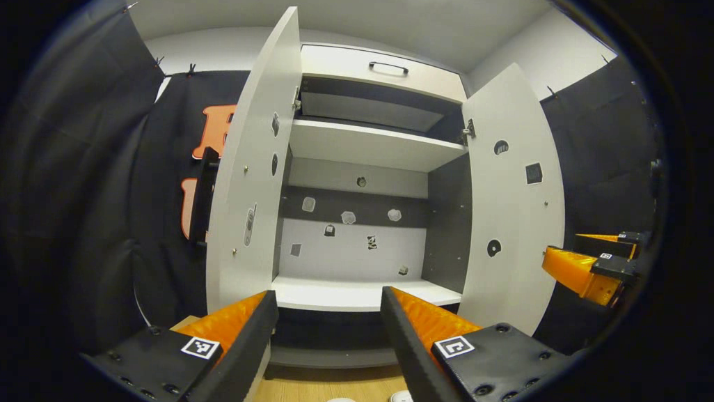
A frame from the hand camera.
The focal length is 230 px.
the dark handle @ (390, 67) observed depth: 523mm
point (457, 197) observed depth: 559mm
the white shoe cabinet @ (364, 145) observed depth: 542mm
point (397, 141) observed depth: 513mm
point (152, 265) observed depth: 585mm
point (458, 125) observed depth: 551mm
